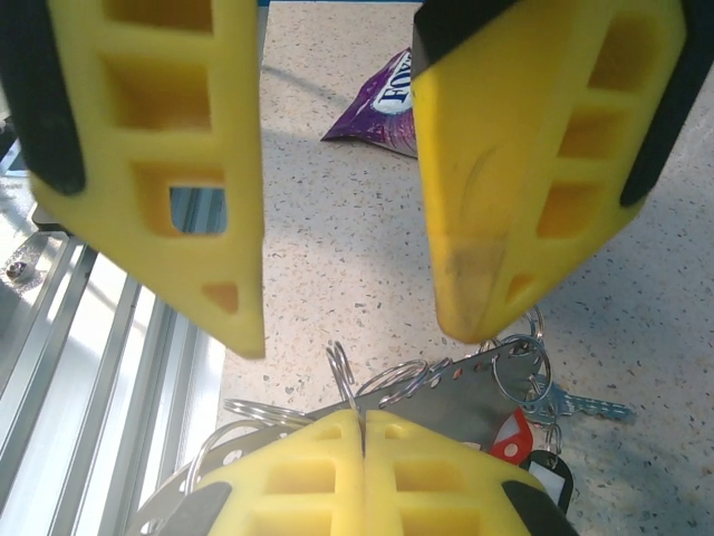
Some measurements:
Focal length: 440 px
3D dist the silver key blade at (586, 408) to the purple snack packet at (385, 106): 23cm
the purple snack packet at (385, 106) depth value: 31cm
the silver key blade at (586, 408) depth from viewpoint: 20cm
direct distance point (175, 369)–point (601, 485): 20cm
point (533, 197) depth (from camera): 7cm
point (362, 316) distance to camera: 23cm
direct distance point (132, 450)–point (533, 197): 19cm
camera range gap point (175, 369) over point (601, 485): 3cm
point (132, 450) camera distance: 19cm
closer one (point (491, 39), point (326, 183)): point (491, 39)
